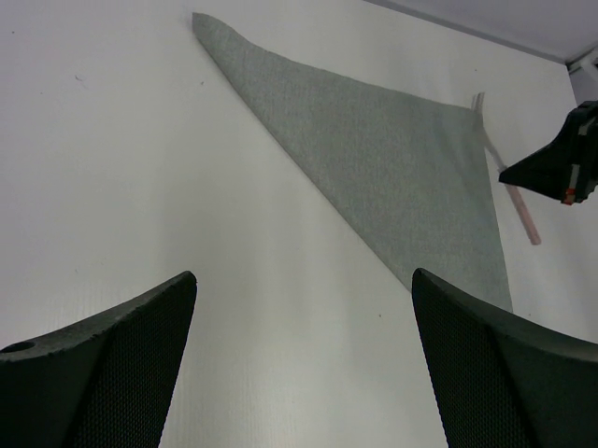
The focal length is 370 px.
[INFO] depth of the spot at (377, 179): 20.0 inches.
[INFO] the spot at (190, 254) z-depth: 15.4 inches.
[INFO] range to the spot at (228, 406): 14.6 inches.
[INFO] estimated 3D distance, the spot at (228, 406) to the spot at (441, 261): 13.3 inches.
[INFO] lens-to-spot at (325, 367) distance: 16.6 inches.
[INFO] viewer distance to the spot at (463, 355): 3.9 inches.
